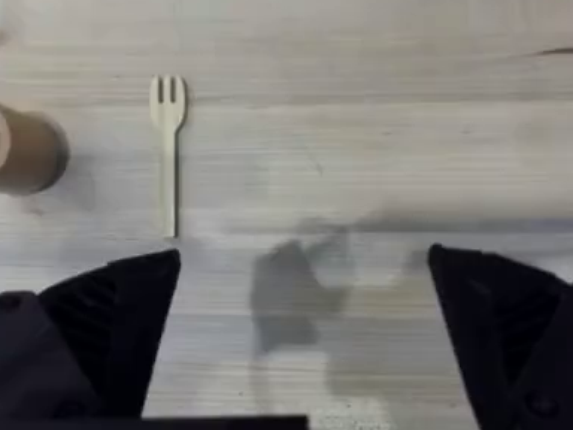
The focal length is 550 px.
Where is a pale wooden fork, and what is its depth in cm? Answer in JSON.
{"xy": [167, 88], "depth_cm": 38.2}
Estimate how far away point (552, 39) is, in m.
0.362
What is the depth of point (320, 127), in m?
0.372
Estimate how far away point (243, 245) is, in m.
0.374
